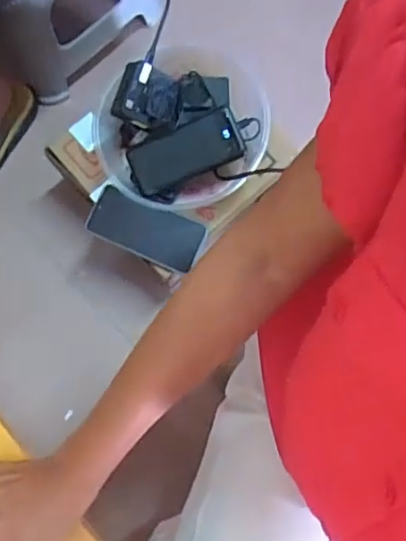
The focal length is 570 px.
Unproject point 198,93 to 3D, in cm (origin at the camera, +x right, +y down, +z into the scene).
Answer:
(-0.5, -24.7, 77.4)

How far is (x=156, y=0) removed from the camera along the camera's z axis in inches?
40.66

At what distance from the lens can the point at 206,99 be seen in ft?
2.536

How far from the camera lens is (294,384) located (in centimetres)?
43.3

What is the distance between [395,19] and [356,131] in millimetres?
54

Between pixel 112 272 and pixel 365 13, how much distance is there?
774 mm

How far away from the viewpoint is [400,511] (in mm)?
377

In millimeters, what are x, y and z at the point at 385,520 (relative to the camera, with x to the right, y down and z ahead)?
(117, 160, 389)

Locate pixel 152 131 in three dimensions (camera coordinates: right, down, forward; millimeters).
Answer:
(-69, -192, 764)

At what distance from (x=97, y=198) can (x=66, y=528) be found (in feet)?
1.630

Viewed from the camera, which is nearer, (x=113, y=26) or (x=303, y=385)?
(x=303, y=385)

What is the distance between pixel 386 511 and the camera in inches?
15.25

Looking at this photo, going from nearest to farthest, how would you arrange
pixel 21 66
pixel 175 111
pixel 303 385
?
pixel 303 385 → pixel 175 111 → pixel 21 66

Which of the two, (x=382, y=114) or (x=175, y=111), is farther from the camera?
(x=175, y=111)

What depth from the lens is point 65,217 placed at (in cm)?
94.1

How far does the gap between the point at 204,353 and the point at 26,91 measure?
0.727 meters

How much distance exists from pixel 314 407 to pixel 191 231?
1.346 feet

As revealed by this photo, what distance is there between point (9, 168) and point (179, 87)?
54.5cm

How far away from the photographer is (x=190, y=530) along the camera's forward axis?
0.517m

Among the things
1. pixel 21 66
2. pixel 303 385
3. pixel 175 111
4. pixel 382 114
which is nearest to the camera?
pixel 382 114

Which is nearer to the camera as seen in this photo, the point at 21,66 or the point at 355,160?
the point at 355,160

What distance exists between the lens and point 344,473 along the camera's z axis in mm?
415

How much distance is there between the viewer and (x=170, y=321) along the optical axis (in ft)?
1.331
